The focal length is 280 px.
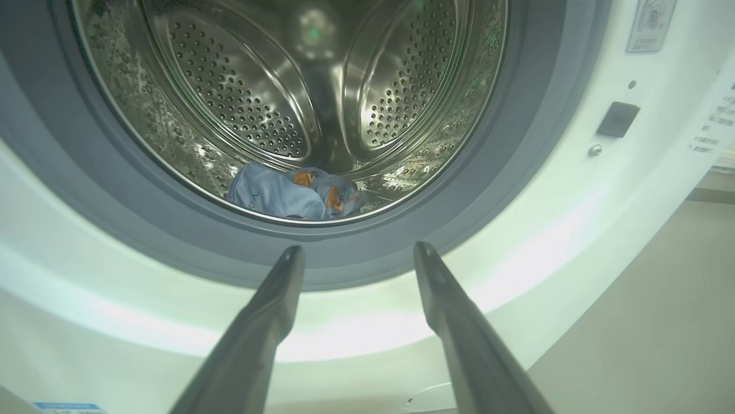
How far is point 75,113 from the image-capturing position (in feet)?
0.541

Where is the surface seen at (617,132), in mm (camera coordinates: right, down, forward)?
(164, -60, 180)

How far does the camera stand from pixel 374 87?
0.474 m

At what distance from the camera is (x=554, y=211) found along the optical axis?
8.52 inches

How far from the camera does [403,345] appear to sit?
27.7 centimetres

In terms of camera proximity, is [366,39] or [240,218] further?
[366,39]

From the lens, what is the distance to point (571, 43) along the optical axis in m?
0.142

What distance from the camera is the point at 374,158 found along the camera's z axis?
556mm

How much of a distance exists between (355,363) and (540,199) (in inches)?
9.04

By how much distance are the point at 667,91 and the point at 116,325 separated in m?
0.422

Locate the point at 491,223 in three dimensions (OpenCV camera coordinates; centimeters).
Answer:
(9.6, 0.0, 22.0)

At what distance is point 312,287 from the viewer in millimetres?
241

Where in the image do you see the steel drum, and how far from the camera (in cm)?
(275, 86), 45.0 cm

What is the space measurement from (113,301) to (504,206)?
313 mm

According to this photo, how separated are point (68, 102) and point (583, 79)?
305mm

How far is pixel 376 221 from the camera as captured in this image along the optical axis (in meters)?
0.258

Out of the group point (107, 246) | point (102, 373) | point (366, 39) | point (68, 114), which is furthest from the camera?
point (366, 39)
